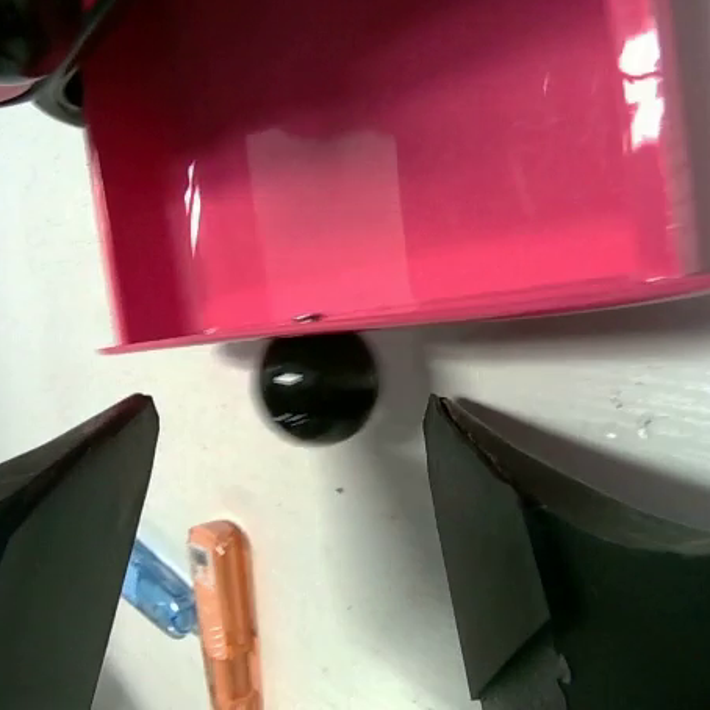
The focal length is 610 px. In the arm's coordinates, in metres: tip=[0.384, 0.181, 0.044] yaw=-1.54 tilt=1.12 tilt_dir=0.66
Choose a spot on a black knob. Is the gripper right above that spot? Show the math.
Black knob: pixel (318, 377)
Where the gripper would land: (290, 412)
Gap right in the picture ~ 0.011 m
Gap up in the picture ~ 0.010 m
Picture right, in the arm's axes = (cos(yaw), sin(yaw)) = (cos(-1.54), sin(-1.54)) = (0.031, -1.000)
Picture up, in the arm's axes = (-sin(yaw), cos(yaw)) = (1.000, 0.031)
Move = gap right * picture right + gap up * picture up = 0.011 * (0.031, -1.000) + 0.010 * (1.000, 0.031) = (0.010, -0.011) m
New position = tip + move = (0.384, 0.181) + (0.010, -0.011) = (0.394, 0.170) m
Length of the move = sqrt(0.010**2 + (-0.011)**2) = 0.015 m
Lined up (within 0.02 m)? 0.015 < 0.02, so yes
